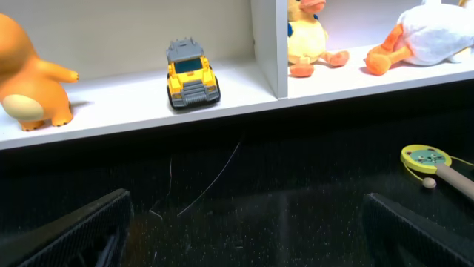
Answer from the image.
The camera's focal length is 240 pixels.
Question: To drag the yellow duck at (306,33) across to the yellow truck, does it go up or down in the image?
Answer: Down.

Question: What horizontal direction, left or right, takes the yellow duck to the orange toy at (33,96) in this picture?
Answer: Left.

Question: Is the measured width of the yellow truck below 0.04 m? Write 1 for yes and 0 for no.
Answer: 0

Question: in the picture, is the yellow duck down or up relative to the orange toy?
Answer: Up.

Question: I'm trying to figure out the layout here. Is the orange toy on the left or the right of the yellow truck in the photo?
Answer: Left.

